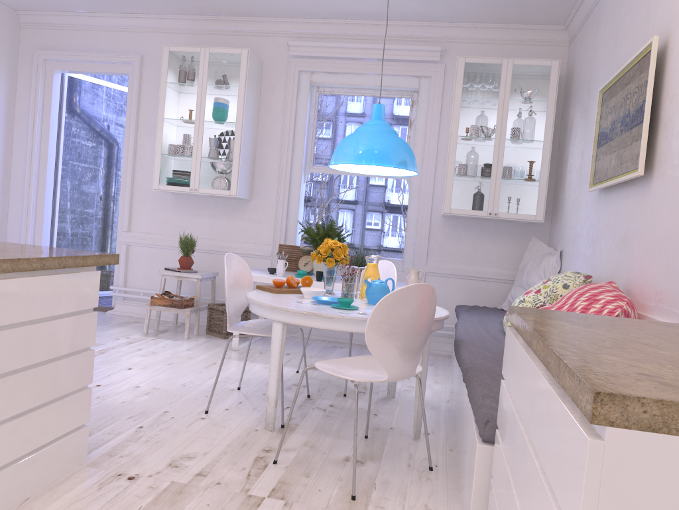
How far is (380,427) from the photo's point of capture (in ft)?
10.3

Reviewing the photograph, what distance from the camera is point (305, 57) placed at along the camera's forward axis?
18.0ft

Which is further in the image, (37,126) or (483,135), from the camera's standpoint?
(37,126)

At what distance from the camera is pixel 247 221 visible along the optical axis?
562 cm

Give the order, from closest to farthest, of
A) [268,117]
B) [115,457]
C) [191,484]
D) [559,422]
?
[559,422], [191,484], [115,457], [268,117]

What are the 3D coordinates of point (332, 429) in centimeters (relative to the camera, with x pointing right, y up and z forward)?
(-4, -90, 303)

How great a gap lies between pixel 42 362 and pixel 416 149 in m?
3.95

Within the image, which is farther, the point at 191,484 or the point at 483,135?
the point at 483,135

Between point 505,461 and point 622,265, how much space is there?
6.01ft

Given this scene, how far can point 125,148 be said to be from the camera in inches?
231

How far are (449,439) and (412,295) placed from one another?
109 cm

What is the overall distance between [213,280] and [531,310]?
4.12 metres

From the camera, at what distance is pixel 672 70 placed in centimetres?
257

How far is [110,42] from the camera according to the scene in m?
5.82

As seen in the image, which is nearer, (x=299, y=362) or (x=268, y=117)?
(x=299, y=362)

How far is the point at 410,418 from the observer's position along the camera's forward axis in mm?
3343

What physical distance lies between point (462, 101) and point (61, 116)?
416 cm

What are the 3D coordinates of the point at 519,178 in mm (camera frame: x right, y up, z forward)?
(1470, 620, 4801)

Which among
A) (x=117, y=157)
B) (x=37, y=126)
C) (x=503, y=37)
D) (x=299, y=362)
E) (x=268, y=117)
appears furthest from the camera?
(x=117, y=157)

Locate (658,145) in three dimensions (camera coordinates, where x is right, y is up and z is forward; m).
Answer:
(1.44, 0.49, 2.65)

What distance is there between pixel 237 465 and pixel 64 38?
16.9 feet

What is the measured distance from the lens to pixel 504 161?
482 cm

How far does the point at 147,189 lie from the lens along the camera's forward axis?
579 centimetres
